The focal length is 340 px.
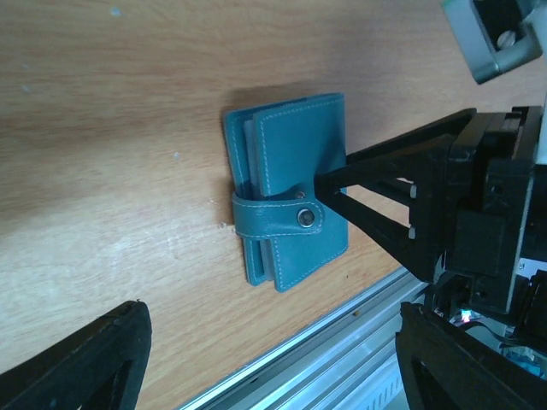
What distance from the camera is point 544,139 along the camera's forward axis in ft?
0.445

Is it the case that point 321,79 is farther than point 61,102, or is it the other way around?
point 321,79

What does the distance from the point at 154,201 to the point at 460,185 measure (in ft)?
0.428

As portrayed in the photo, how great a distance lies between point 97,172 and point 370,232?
134 millimetres

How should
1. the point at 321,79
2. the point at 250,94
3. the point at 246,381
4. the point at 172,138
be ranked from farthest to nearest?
1. the point at 246,381
2. the point at 321,79
3. the point at 250,94
4. the point at 172,138

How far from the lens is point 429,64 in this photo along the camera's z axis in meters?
0.278

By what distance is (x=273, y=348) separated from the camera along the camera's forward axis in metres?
0.237

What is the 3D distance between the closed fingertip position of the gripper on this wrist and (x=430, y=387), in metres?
0.042

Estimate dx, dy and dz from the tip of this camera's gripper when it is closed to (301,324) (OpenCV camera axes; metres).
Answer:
(0.022, 0.056, 0.152)

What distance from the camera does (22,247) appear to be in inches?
4.94

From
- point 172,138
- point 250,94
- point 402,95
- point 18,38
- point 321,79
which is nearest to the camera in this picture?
point 18,38

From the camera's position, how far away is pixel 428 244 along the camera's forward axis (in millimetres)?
147

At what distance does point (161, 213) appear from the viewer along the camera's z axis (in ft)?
0.518

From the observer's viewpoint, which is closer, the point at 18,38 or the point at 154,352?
the point at 18,38

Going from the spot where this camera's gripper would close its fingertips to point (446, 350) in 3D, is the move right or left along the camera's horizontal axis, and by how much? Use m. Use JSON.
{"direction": "right", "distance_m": 0.035}

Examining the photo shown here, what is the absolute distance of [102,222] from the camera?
14.2cm

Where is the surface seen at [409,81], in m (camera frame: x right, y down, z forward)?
(0.111, -0.097, 0.265)

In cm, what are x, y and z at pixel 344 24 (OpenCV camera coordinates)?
(4.5, -11.1, 20.6)

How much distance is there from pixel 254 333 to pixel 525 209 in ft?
0.541

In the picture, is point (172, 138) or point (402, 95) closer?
point (172, 138)

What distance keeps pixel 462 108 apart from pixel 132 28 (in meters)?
0.324

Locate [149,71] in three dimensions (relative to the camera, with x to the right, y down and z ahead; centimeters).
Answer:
(-5.1, -5.5, 14.0)

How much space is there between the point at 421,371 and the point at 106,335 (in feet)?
0.245

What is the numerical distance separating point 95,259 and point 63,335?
3.5cm

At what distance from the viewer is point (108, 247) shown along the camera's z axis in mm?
146

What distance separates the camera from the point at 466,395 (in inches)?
2.40

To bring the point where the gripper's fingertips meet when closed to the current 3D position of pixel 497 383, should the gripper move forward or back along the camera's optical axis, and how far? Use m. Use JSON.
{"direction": "back", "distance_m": 0.039}
